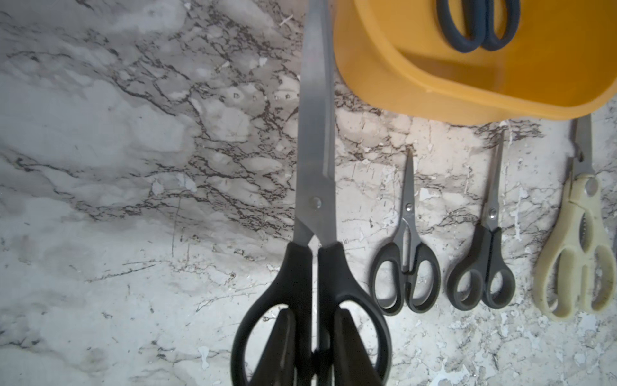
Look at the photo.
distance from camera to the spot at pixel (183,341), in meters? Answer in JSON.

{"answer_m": 0.147}

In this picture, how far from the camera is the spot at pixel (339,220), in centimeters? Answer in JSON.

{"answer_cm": 16.1}

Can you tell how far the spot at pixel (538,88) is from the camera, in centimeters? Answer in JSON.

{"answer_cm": 15.1}

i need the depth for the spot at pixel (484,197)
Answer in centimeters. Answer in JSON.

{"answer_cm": 18.1}

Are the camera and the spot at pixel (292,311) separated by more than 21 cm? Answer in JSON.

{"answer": false}

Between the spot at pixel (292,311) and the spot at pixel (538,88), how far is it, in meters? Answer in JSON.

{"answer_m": 0.211}

